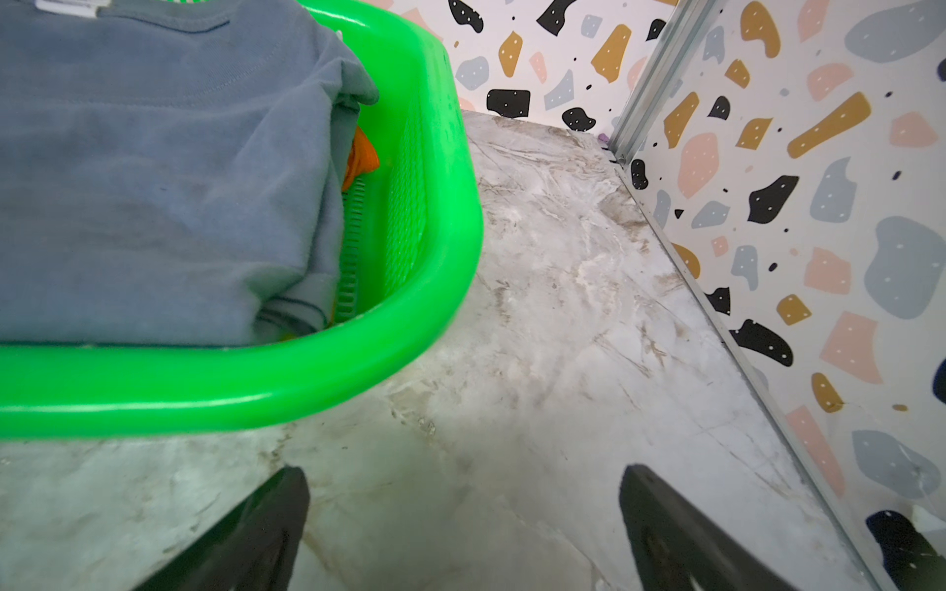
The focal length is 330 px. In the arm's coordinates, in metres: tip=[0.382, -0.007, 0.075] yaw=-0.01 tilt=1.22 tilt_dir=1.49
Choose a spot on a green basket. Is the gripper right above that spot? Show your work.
Green basket: at (198, 390)
Where the gripper would land: (439, 527)
Gap right in the image ≈ -0.060 m
Gap up in the image ≈ 0.001 m
Image right, in the arm's axes = (cos(yaw), sin(yaw)) = (cos(-0.01), sin(-0.01)) = (1.000, -0.010)
Image up, in the arm's axes = (-sin(yaw), cos(yaw)) = (0.010, 1.000)
Move = gap right × image right + gap up × image up = -0.060 × (1.000, -0.010) + 0.001 × (0.010, 1.000) = (-0.060, 0.002) m
Target = tip + move = (0.382, -0.007) + (-0.060, 0.002) = (0.322, -0.005) m
Length of the move = √((-0.060)² + 0.002²) = 0.060 m
Lined up (within 0.02 m)? 0.060 ≥ 0.02, so no
